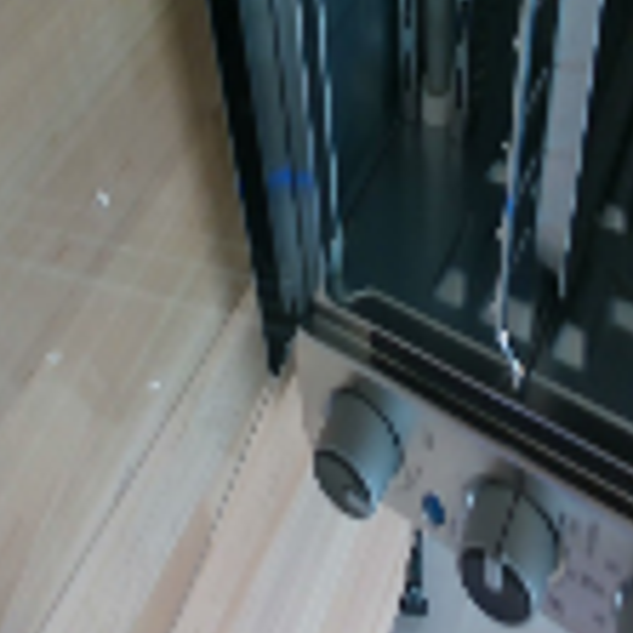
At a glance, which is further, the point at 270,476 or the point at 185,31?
the point at 270,476

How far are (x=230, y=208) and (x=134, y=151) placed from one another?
0.058 m

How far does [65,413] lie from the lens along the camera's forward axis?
8.53 inches

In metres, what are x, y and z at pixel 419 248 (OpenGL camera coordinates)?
(0.043, 0.022, -0.296)

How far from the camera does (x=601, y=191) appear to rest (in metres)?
0.292

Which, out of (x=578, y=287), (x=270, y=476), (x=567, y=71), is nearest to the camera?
(x=567, y=71)

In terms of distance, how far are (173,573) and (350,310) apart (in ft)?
0.362

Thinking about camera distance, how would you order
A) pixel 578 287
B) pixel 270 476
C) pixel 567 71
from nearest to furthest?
pixel 567 71, pixel 578 287, pixel 270 476

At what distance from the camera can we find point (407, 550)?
25.93 inches

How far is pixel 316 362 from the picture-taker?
30.2 cm

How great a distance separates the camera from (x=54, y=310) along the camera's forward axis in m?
0.203

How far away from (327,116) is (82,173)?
0.091 metres

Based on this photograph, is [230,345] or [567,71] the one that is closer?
[567,71]

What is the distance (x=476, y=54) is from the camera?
1.014 feet

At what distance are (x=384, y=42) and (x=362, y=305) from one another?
0.294ft

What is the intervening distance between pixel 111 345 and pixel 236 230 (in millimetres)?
68

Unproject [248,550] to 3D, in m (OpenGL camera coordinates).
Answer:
(-0.035, -0.089, -0.357)

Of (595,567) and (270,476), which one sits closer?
(595,567)

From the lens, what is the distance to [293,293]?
0.923 feet

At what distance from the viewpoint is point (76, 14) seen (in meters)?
0.186

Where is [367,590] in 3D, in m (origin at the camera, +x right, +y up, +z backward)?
(0.041, -0.166, -0.570)

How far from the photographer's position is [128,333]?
9.22 inches

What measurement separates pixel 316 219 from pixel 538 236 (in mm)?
81
